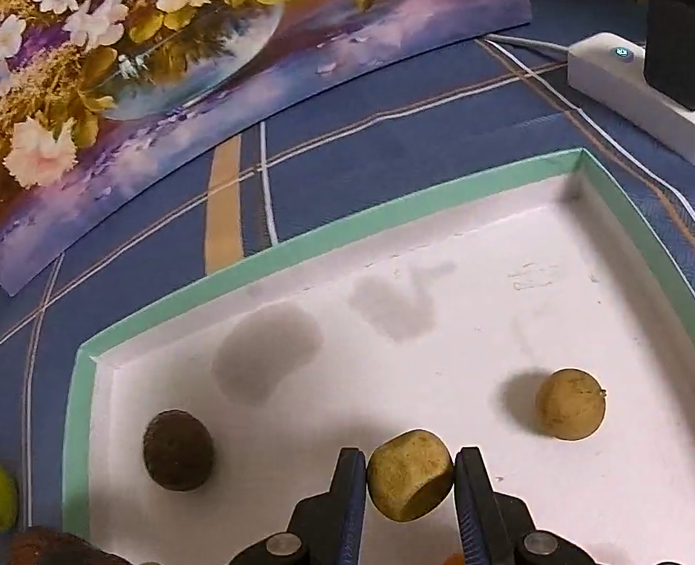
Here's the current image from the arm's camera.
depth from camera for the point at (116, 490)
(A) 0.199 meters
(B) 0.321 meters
A
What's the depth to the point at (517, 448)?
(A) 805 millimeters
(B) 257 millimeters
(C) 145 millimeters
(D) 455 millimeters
C
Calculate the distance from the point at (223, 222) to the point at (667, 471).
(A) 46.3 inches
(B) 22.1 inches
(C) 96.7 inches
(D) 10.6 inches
D
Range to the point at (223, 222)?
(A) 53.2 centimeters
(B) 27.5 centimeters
B
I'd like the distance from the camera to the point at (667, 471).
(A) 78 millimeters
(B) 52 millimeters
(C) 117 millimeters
C
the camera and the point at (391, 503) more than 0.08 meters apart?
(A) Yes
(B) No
A
